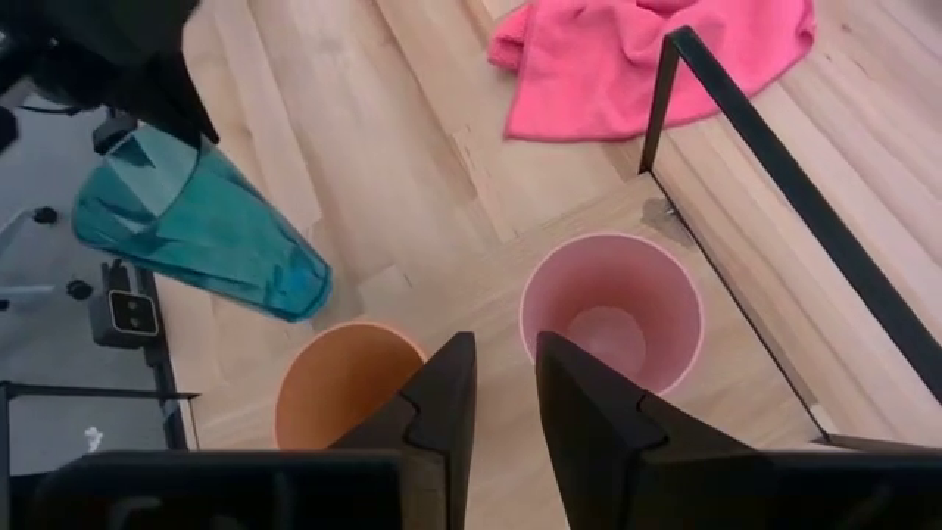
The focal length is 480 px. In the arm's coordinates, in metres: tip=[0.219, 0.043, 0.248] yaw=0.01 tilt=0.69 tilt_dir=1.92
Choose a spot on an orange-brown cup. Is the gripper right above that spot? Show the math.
Orange-brown cup: pixel (358, 361)
Spot straight below the gripper: (576, 394)
Error right in the picture ≈ -0.110 m
Error up in the picture ≈ 0.013 m
Picture right, in the arm's axes = (cos(yaw), sin(yaw)) = (cos(0.01), sin(0.01)) = (1.000, 0.010)
Picture up, in the arm's axes = (-sin(yaw), cos(yaw)) = (-0.010, 1.000)
Move = error right × picture right + error up × picture up = -0.110 × (1.000, 0.010) + 0.013 × (-0.010, 1.000) = (-0.110, 0.012) m
Goal = tip + move = (0.219, 0.043) + (-0.110, 0.012) = (0.109, 0.055) m
Length of the move = √((-0.110)² + 0.012²) = 0.111 m
Lined up (within 0.02 m)? 0.111 ≥ 0.02, so no
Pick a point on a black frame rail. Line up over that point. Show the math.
Black frame rail: pixel (877, 293)
Spot straight below the gripper: (576, 394)
Error right in the picture ≈ 0.112 m
Error up in the picture ≈ 0.026 m
Picture right, in the arm's axes = (cos(yaw), sin(yaw)) = (cos(0.01), sin(0.01)) = (1.000, 0.010)
Picture up, in the arm's axes = (-sin(yaw), cos(yaw)) = (-0.010, 1.000)
Move = error right × picture right + error up × picture up = 0.112 × (1.000, 0.010) + 0.026 × (-0.010, 1.000) = (0.112, 0.027) m
Goal = tip + move = (0.219, 0.043) + (0.112, 0.027) = (0.331, 0.070) m
Length of the move = √(0.112² + 0.027²) = 0.115 m
Already lined up (within 0.02 m)? 0.115 ≥ 0.02, so no
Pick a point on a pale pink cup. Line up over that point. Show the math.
Pale pink cup: pixel (610, 292)
Spot straight below the gripper: (576, 394)
Error right in the picture ≈ 0.027 m
Error up in the picture ≈ 0.058 m
Picture right, in the arm's axes = (cos(yaw), sin(yaw)) = (cos(0.01), sin(0.01)) = (1.000, 0.010)
Picture up, in the arm's axes = (-sin(yaw), cos(yaw)) = (-0.010, 1.000)
Move = error right × picture right + error up × picture up = 0.027 × (1.000, 0.010) + 0.058 × (-0.010, 1.000) = (0.026, 0.058) m
Goal = tip + move = (0.219, 0.043) + (0.026, 0.058) = (0.245, 0.101) m
Length of the move = √(0.026² + 0.058²) = 0.064 m
Already lined up (within 0.02 m)? 0.064 ≥ 0.02, so no
